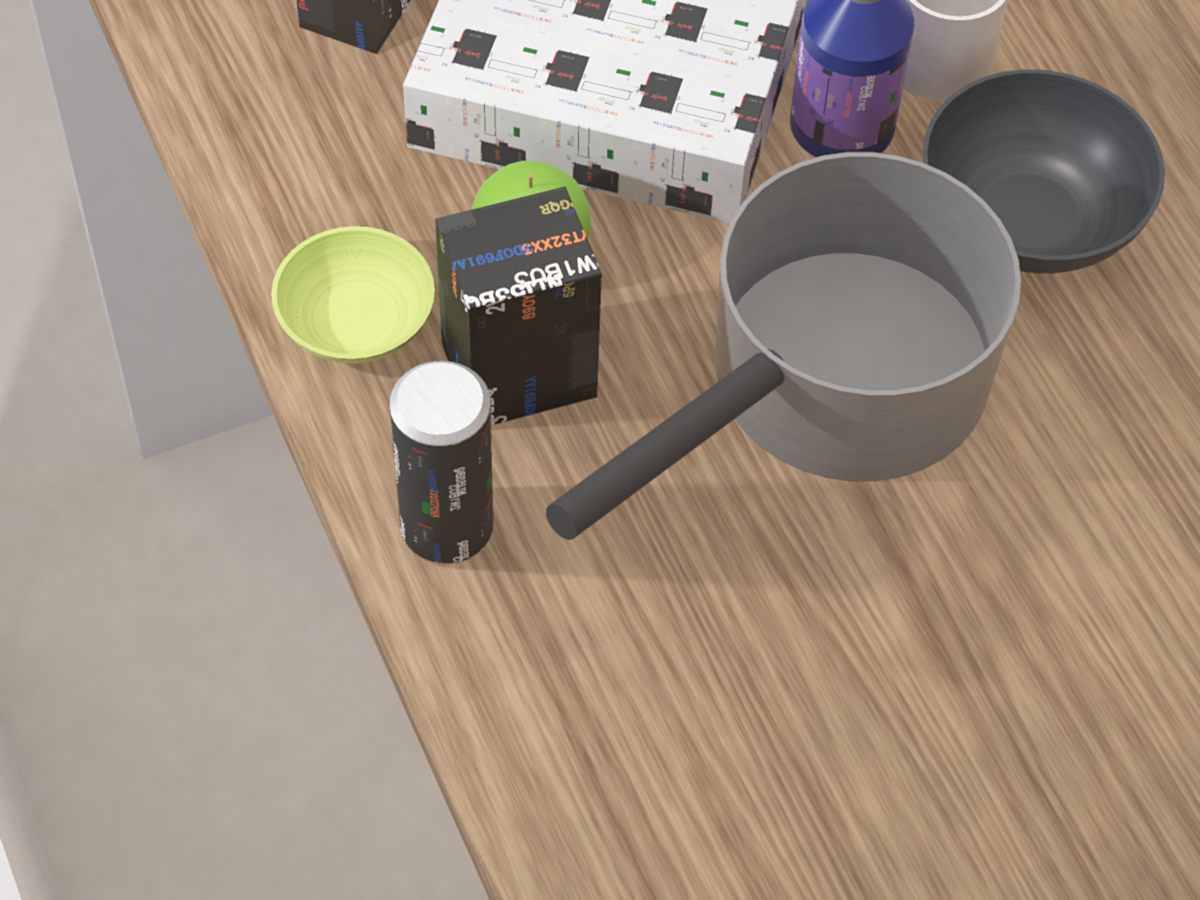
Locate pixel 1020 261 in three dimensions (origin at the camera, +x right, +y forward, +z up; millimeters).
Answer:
(249, 1525, 112)

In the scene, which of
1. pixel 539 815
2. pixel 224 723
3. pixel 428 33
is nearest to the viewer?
pixel 539 815

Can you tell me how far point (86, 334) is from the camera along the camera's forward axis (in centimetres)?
263.1

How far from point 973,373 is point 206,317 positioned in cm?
113.7

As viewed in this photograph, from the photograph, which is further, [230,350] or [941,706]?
[230,350]

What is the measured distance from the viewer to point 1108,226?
1.58 m

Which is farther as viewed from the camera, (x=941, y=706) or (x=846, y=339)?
(x=846, y=339)

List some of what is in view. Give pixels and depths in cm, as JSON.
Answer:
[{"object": "pot", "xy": [844, 315], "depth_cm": 155.2}]

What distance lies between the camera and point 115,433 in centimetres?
256.8

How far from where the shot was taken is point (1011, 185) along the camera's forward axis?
1.61 m

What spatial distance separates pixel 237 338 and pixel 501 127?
0.93m

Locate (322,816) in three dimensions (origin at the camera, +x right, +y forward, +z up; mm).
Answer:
(-253, 2352, -334)

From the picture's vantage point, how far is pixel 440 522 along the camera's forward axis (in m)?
1.42

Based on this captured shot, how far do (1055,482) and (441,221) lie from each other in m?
0.39

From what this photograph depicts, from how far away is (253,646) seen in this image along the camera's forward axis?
2.44 metres

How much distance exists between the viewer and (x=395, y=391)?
136.2 cm

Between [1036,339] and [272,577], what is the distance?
1.11 meters

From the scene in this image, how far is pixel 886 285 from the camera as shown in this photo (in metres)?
1.56
